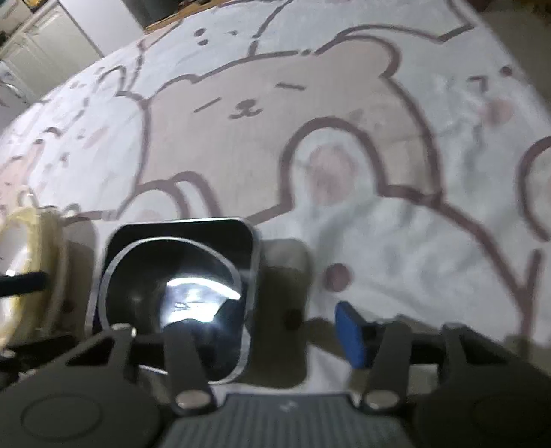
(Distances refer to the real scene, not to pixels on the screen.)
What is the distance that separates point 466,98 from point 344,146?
135 millimetres

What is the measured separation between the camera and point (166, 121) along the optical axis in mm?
369

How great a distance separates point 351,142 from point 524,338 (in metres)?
0.211

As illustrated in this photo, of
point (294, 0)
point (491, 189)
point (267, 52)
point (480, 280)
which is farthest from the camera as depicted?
point (294, 0)

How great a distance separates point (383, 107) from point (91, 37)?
8.328ft

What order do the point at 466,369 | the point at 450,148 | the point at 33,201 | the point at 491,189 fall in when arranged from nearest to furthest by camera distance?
the point at 466,369 → the point at 491,189 → the point at 450,148 → the point at 33,201

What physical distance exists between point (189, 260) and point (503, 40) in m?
1.992

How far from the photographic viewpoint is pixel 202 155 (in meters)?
0.319

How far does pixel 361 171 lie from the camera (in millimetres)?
252

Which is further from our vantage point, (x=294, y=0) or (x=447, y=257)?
(x=294, y=0)

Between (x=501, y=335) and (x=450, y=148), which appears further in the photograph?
(x=450, y=148)

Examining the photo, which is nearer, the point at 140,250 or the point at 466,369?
the point at 466,369

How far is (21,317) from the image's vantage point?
23.3 cm

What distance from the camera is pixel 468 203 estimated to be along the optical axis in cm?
21.1

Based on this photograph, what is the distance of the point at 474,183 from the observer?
215mm

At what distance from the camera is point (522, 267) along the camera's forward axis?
0.177 metres

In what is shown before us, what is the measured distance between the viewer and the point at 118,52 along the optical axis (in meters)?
0.560

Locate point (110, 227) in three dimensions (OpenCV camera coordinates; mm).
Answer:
(-183, 3, 321)

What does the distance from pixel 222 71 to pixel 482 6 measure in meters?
2.080

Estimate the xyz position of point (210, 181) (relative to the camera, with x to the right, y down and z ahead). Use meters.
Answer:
(-0.062, -0.041, 0.299)

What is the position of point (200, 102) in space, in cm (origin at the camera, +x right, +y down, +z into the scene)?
(-9.1, -14.8, 36.2)

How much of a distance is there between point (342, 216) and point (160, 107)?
0.967 ft

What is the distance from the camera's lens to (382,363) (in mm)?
69
